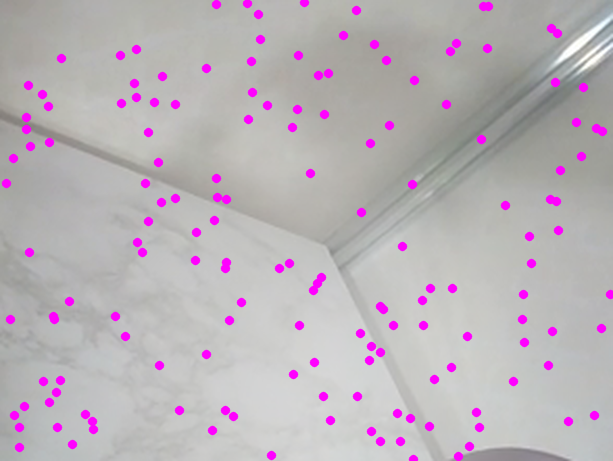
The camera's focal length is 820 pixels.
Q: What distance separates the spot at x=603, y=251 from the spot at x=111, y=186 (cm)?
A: approx. 43.7 cm
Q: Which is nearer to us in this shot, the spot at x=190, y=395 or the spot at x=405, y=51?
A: the spot at x=190, y=395
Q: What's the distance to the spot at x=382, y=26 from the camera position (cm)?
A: approx. 67.8 cm
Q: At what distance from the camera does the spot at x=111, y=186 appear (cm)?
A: approx. 63.0 cm
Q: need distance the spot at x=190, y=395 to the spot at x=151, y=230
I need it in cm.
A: approx. 15.1 cm
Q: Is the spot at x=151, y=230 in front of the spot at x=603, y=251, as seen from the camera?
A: yes
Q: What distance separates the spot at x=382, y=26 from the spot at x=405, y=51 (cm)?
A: approx. 4.4 cm
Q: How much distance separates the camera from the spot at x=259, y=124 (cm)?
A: approx. 71.4 cm
